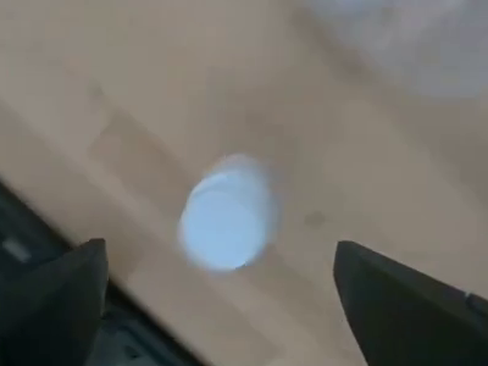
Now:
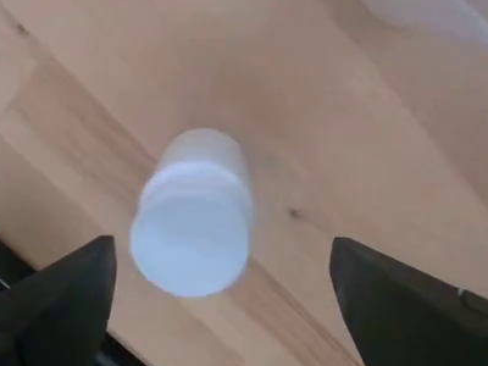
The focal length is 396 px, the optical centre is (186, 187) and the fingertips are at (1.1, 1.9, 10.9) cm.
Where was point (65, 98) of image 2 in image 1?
[132, 140]
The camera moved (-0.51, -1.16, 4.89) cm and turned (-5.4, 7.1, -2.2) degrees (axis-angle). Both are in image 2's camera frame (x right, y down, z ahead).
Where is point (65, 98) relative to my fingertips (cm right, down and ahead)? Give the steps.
Match in image 1: (132, 140)
Lens distortion: small
Corrected for the turn = (132, 140) rotated by (5.4, -7.1, 2.2) degrees = (82, 97)
Parallax in x = 82 − 65 = 17 px
Pixels from centre = 82 − 186 = -104 px
Depth = (focal length × move right − pixels from centre × move ahead) ÷ parallax = (396 × (-0.51) − (-104) × 4.89) ÷ 17 = (-201.96 − (-508.56)) ÷ 17 = 306.6 ÷ 17 = 18.0 cm
Right of the camera = (x − centre x) × depth ÷ focal length = (65 − 186) × 18.0 ÷ 396 = -5.5 cm
Down from the camera = (y − centre y) × depth ÷ focal length = (98 − 187) × 18.0 ÷ 396 = -4.0 cm
From the fingertips = (right, down, depth) − fingertips = (-5.5, -4.0, 18.0) − (1.1, 1.9, 10.9) = (-6.6, -5.9, 7.1) cm
Is that point where the fingertips would close? no
